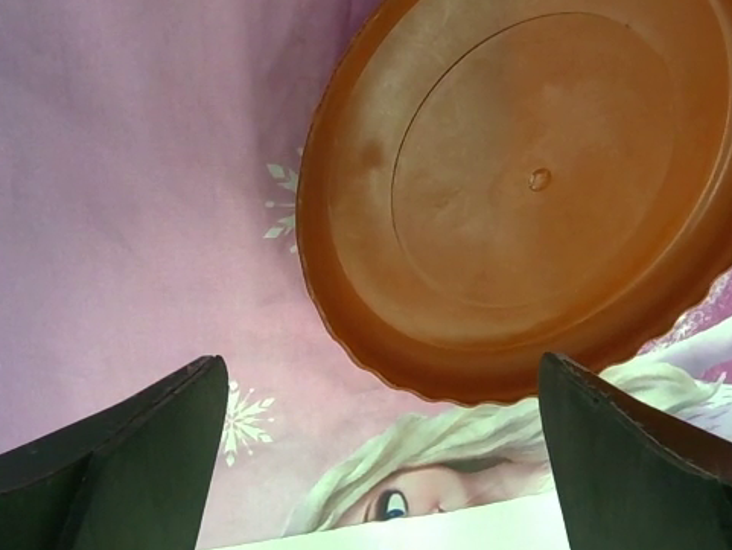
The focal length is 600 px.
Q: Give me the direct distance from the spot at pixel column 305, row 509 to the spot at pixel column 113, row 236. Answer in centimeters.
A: About 14.0 cm.
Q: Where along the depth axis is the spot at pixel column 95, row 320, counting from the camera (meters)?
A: About 0.192 m.
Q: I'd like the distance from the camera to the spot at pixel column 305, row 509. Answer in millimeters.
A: About 249 mm.
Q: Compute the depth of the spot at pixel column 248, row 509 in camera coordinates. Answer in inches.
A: About 9.6 in.
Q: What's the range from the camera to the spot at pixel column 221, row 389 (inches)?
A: About 5.7 in.
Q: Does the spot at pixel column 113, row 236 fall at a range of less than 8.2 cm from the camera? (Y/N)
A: N.
